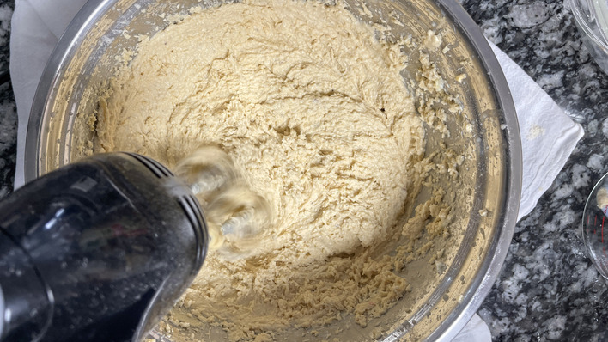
Prompt: In the real world, how wide is the pale yellow dough at <283, 149>?
Response: I'd put it at 20 centimetres.

